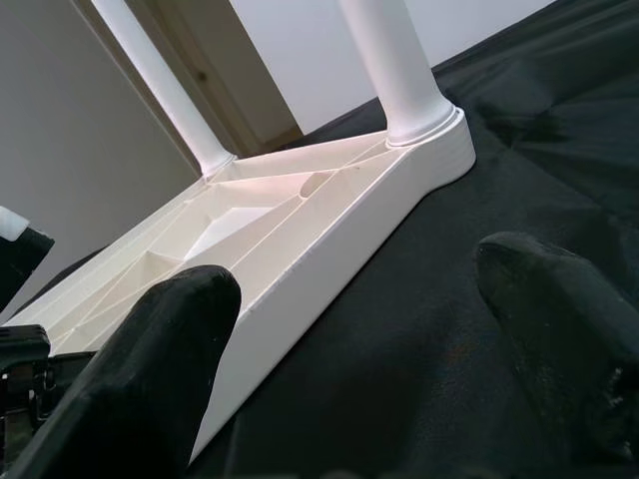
Give an estimate of the distance between the surface at (244, 464) and the surface at (440, 292). Tell me briefly.
Answer: Around 11.5 cm, point to point.
Measure the straight-line distance from the surface at (561, 368) to the surface at (64, 294). Answer in a sentence.
Answer: My estimate is 41.7 cm.
What's the camera depth reading for the surface at (380, 330)? Answer in a sentence.
Answer: It's 19.3 cm away.
